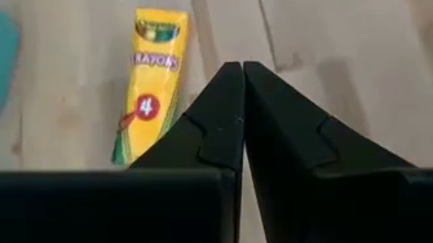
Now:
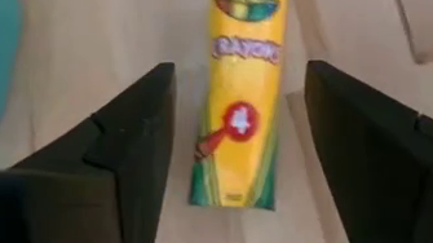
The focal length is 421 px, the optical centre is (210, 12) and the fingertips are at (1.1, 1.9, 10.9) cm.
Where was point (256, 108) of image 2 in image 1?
[158, 98]
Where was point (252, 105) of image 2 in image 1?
[155, 96]
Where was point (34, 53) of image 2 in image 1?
[24, 66]
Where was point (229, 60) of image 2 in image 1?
[141, 67]
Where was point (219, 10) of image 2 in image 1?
[137, 35]
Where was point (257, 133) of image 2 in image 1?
[157, 115]
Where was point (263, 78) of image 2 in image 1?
[164, 79]
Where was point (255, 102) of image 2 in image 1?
[157, 95]
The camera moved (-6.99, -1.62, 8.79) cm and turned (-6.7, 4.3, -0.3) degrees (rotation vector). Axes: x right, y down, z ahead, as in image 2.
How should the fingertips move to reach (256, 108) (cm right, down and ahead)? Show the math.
Match in image 1: (158, 98)
Lens distortion: small
Corrected for the turn = (158, 98) rotated by (6.7, -4.3, 0.3) degrees = (126, 48)
Shift in x = 126 - 256 = -130 px
Pixels from centre = 126 - 210 = -84 px
Depth = (focal length · move right - pixels from centre · move ahead) / shift = (421 · (-6.99) - (-84) · 8.79) / (-130) = (-2942.79 - (-738.36)) / (-130) = -2204.43 / (-130) = 17.0 cm
Right of the camera = (x - centre x) · depth / focal length = (256 - 210) · 17.0 / 421 = 1.9 cm
Down from the camera = (y - centre y) · depth / focal length = (108 - 12) · 17.0 / 421 = 3.9 cm
Offset = (right, down, depth) - fingertips = (1.9, 3.9, 17.0) - (1.1, 1.9, 10.9) = (0.8, 2.0, 6.1) cm
Between the fingers? no
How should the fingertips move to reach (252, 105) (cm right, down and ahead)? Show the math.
Match in image 1: (155, 96)
Lens distortion: small
Corrected for the turn = (155, 96) rotated by (6.7, -4.3, 0.3) degrees = (123, 46)
Shift in x = 123 - 252 = -129 px
Pixels from centre = 123 - 210 = -87 px
Depth = (focal length · move right - pixels from centre · move ahead) / shift = (421 · (-6.99) - (-87) · 8.79) / (-129) = (-2942.79 - (-764.73)) / (-129) = -2178.06 / (-129) = 16.9 cm
Right of the camera = (x - centre x) · depth / focal length = (252 - 210) · 16.9 / 421 = 1.7 cm
Down from the camera = (y - centre y) · depth / focal length = (105 - 12) · 16.9 / 421 = 3.7 cm
Offset = (right, down, depth) - fingertips = (1.7, 3.7, 16.9) - (1.1, 1.9, 10.9) = (0.6, 1.8, 6.0) cm
Between the fingers? no
